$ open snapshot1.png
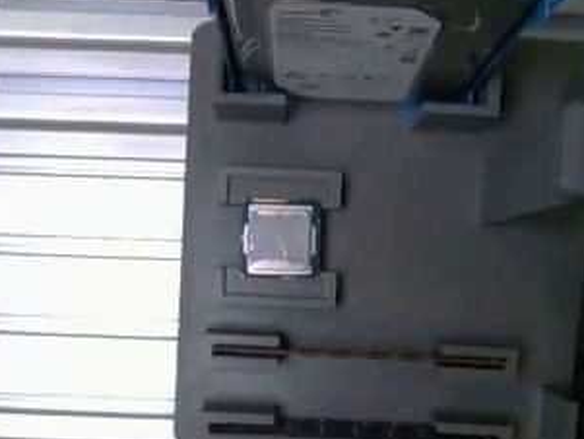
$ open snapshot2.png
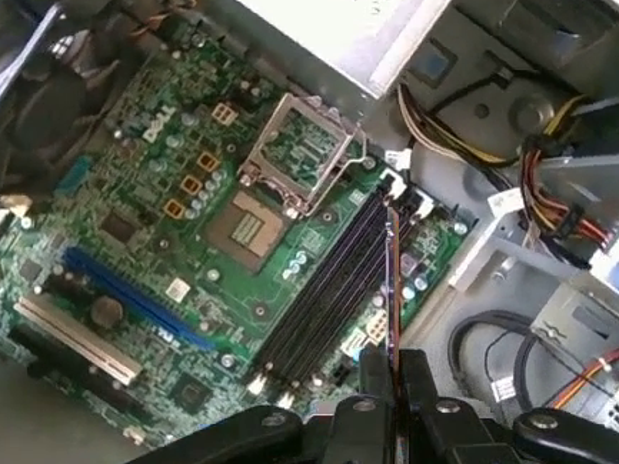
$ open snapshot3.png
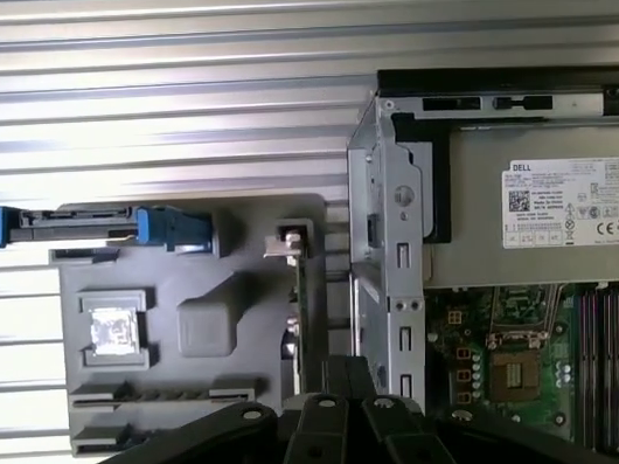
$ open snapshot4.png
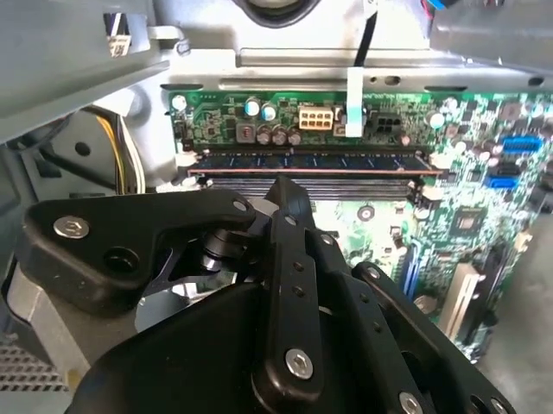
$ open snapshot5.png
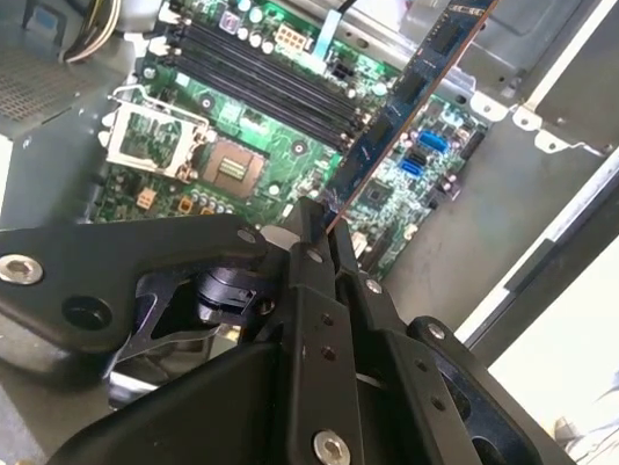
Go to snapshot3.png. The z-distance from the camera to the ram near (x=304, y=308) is 310 mm.
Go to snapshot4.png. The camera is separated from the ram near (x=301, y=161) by 190 mm.
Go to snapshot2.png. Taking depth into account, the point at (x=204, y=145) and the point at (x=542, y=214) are 215 mm apart.
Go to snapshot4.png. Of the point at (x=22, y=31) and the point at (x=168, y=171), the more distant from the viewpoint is the point at (x=168, y=171).
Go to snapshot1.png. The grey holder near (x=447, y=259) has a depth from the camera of 368 mm.
